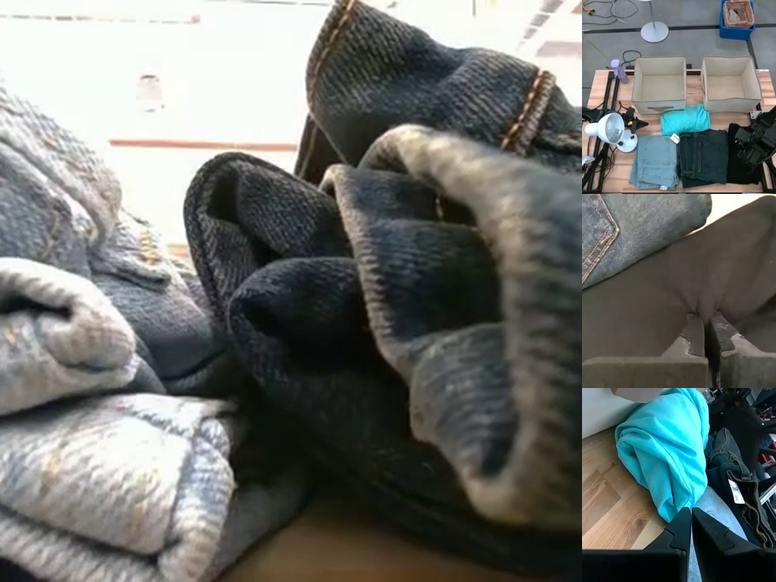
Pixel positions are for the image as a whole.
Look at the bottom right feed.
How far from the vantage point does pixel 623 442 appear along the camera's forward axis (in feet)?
0.506

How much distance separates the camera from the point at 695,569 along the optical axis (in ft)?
0.523

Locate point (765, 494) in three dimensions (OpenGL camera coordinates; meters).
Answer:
(0.334, -0.037, -0.685)

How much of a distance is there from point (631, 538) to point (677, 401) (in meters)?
0.153

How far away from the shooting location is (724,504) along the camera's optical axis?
23.1cm

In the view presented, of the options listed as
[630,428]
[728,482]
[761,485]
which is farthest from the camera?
[761,485]

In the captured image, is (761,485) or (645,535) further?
(761,485)

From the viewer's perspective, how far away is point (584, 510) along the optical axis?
146 mm

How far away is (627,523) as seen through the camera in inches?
6.76

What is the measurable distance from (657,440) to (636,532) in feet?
0.310

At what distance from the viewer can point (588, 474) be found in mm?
161

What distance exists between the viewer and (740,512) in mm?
237

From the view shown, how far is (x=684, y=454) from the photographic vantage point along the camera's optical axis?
0.168 meters

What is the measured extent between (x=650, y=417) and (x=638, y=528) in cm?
11.0

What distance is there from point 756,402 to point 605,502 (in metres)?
0.604

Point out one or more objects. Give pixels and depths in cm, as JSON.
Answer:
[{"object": "teal shirt", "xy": [666, 447], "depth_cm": 16.4}]

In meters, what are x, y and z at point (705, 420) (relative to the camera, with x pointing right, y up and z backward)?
(0.037, 0.092, -0.252)

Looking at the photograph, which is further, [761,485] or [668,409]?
[761,485]
